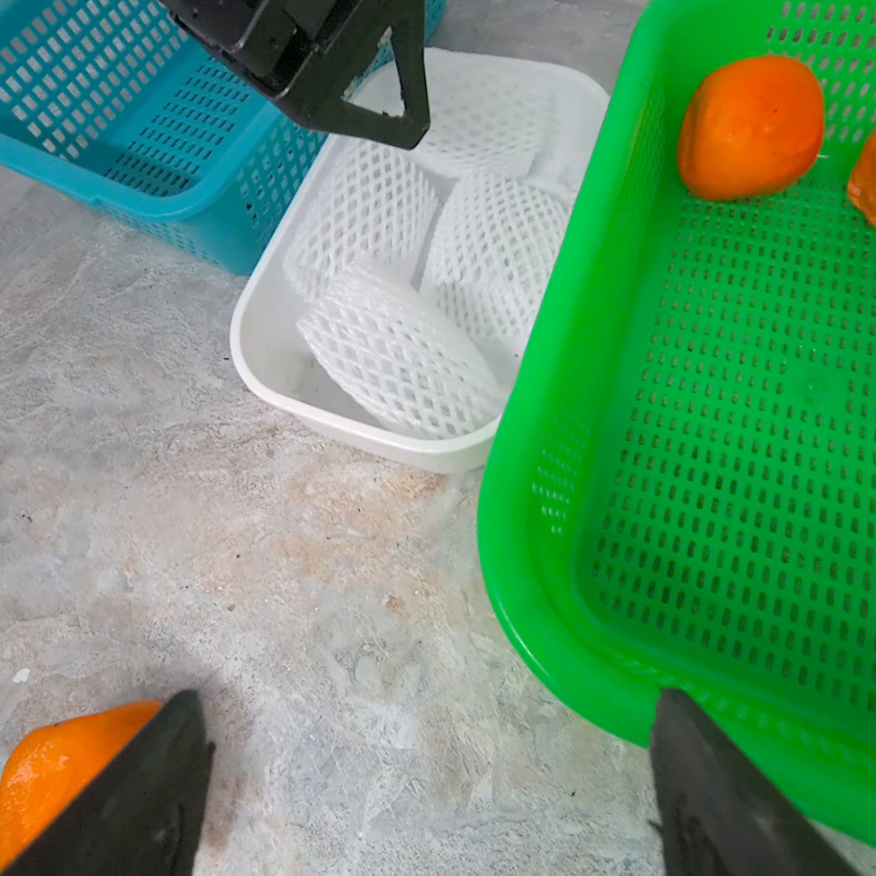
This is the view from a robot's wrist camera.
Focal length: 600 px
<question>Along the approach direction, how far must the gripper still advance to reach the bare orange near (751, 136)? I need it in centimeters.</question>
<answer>about 28.1 centimeters</answer>
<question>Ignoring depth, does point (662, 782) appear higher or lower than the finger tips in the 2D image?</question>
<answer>lower</answer>
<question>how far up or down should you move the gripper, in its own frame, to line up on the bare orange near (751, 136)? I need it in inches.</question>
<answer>2.0 inches up</answer>
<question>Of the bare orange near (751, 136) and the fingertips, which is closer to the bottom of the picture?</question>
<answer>the fingertips</answer>
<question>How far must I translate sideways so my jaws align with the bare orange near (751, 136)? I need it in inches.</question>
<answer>6.9 inches right</answer>
